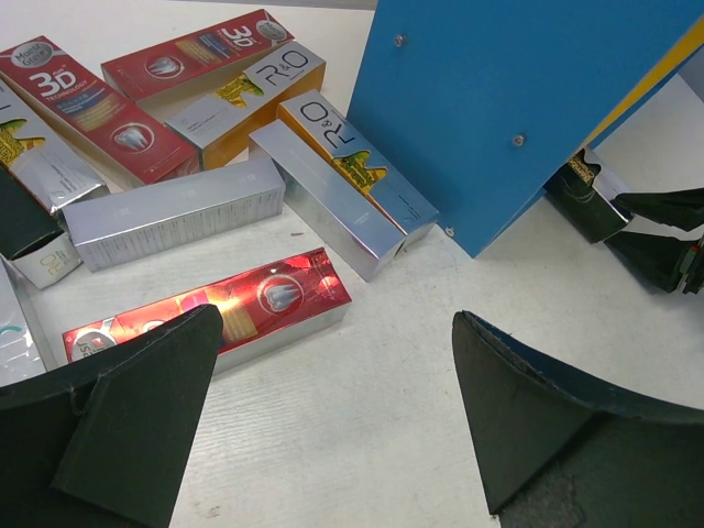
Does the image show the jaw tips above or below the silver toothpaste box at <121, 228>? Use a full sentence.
The jaw tips appear below the silver toothpaste box at <121, 228> in the image.

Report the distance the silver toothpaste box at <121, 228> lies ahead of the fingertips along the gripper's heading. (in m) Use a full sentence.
The fingertips would draw even with the silver toothpaste box at <121, 228> after a forward move of 0.143 meters.

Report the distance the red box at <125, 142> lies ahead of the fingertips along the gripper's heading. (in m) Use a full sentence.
The fingertips would draw even with the red box at <125, 142> after a forward move of 0.230 meters.

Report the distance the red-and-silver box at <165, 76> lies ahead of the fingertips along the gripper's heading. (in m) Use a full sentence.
The fingertips would draw even with the red-and-silver box at <165, 76> after a forward move of 0.316 meters.

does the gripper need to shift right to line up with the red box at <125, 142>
No

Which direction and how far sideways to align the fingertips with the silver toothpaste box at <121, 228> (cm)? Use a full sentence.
To be in line with the silver toothpaste box at <121, 228>, the fingertips should slide 16.8 centimeters left.

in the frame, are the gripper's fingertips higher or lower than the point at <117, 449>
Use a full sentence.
In the frame, the gripper's fingertips appear higher than the point at <117, 449>.

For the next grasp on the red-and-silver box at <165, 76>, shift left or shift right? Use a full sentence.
Relative to my fingers, the red-and-silver box at <165, 76> is on my left.

